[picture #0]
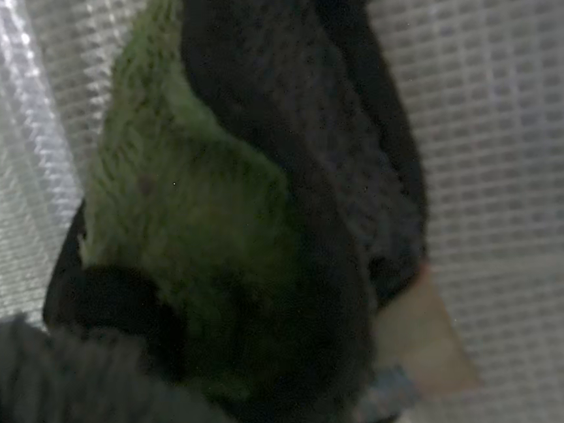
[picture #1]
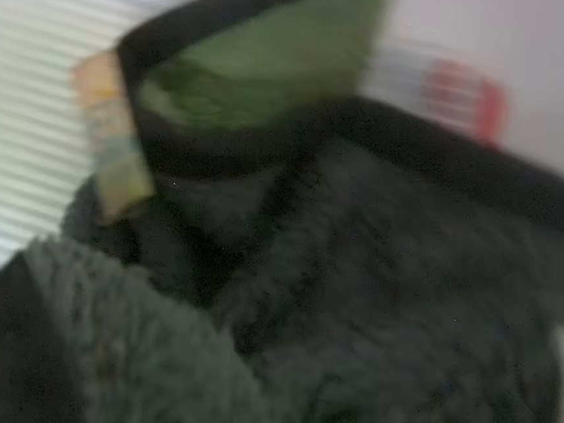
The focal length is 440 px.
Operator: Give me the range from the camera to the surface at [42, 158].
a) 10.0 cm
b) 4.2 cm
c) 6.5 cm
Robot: a)
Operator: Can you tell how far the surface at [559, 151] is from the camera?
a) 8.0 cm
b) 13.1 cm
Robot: b)
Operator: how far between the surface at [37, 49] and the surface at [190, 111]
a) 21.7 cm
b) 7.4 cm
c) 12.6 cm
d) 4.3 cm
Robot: d)
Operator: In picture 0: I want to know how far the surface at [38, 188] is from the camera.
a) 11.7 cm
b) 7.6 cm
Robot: b)
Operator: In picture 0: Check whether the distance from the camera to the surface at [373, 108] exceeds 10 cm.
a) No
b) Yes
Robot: a)
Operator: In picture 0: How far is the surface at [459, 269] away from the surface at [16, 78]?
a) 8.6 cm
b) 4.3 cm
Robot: a)
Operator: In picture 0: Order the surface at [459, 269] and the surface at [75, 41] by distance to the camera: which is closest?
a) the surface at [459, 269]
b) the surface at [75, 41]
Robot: b)
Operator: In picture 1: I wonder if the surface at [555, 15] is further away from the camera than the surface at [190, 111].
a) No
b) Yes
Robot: b)
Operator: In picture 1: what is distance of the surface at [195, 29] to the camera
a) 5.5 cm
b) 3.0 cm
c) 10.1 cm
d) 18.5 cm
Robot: c)
